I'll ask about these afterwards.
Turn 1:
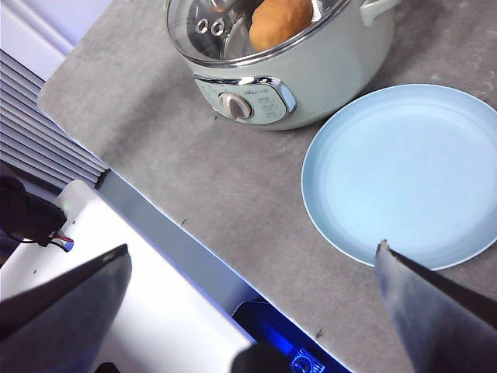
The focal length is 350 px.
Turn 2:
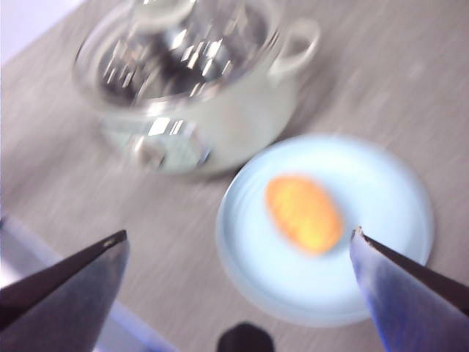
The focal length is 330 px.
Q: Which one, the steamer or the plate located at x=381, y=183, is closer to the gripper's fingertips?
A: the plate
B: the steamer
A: B
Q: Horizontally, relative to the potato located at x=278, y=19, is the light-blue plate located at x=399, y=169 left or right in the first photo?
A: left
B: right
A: B
